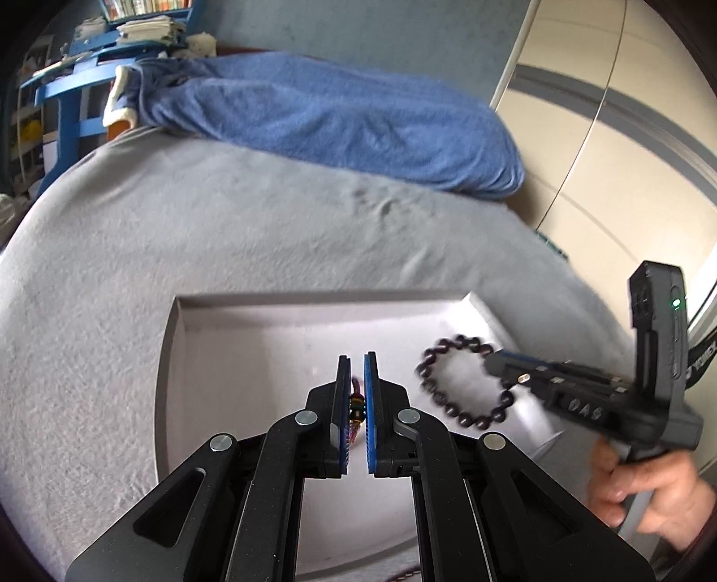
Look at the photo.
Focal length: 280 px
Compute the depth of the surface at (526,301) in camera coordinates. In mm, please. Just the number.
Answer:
417
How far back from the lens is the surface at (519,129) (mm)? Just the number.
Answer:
1302
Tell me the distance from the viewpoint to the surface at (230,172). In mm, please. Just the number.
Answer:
442
